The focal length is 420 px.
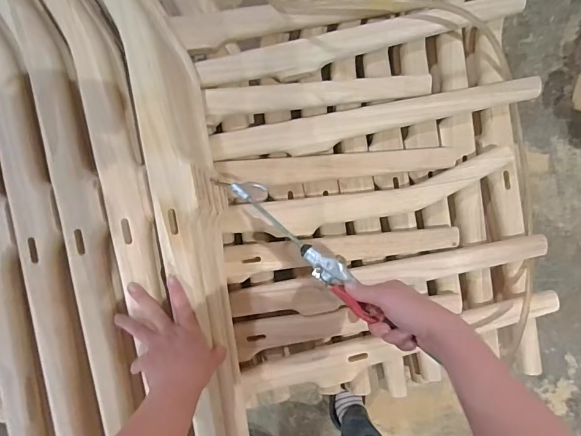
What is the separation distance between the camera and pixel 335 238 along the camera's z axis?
0.718 metres

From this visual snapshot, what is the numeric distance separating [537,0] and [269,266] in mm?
872

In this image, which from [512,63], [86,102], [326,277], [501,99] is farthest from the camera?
[512,63]

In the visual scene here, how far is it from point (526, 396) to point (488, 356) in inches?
1.98

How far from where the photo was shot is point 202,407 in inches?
22.02

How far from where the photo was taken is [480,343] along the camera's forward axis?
38.1 cm

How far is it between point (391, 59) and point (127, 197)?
1.712 feet

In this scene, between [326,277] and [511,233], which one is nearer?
[326,277]

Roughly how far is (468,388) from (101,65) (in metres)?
0.573

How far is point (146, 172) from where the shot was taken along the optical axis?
0.563 m

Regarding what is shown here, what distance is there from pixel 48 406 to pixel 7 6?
0.532 meters

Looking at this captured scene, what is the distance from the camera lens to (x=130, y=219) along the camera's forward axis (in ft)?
1.840

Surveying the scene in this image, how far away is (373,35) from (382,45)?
2.4 centimetres

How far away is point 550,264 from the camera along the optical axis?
3.226ft

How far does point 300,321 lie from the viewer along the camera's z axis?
0.717 metres

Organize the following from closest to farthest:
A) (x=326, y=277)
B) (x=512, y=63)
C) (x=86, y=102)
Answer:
(x=326, y=277) < (x=86, y=102) < (x=512, y=63)

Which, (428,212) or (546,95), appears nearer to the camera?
(428,212)

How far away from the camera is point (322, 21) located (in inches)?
27.46

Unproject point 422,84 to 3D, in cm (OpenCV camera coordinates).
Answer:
(22.4, -22.5, 69.4)

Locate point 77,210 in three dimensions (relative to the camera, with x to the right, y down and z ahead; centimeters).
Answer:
(-28.1, -1.0, 57.0)

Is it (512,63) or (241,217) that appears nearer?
(241,217)

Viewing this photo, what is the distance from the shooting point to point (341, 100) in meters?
0.702

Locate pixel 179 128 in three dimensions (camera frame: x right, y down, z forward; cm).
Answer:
(-15.1, -12.2, 57.9)
